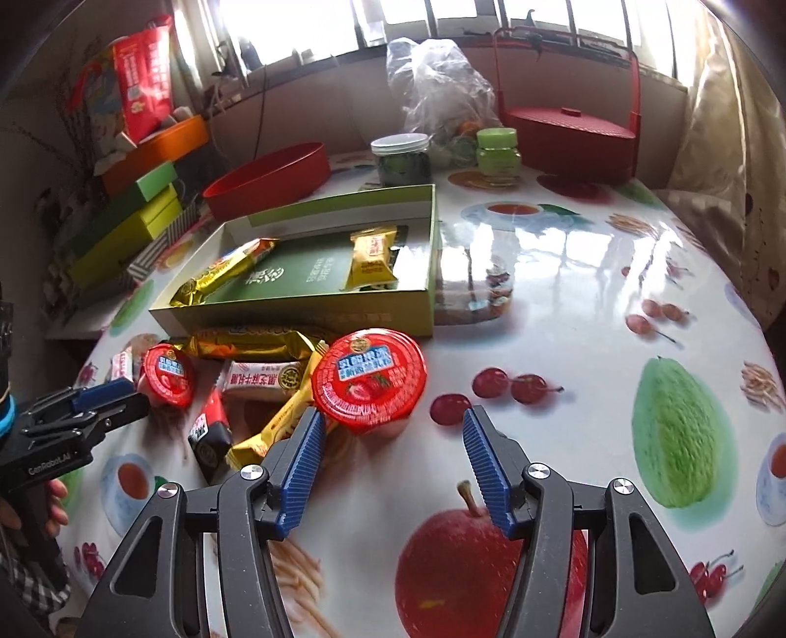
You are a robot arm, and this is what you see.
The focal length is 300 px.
### is the red-lidded jelly cup at (x=369, y=380) over 110 millimeters wide
Return a boolean.
false

### i need the depth for the long gold snack bar at (x=244, y=257)
Use a full sentence.
The scene depth at the long gold snack bar at (x=244, y=257) is 253 millimeters.

### The yellow peanut candy packet at (x=369, y=269) and the red basket at (x=285, y=175): which one is nearer to the camera? Use a full sentence.
Of the two, the yellow peanut candy packet at (x=369, y=269) and the red basket at (x=285, y=175), the one nearest the camera is the yellow peanut candy packet.

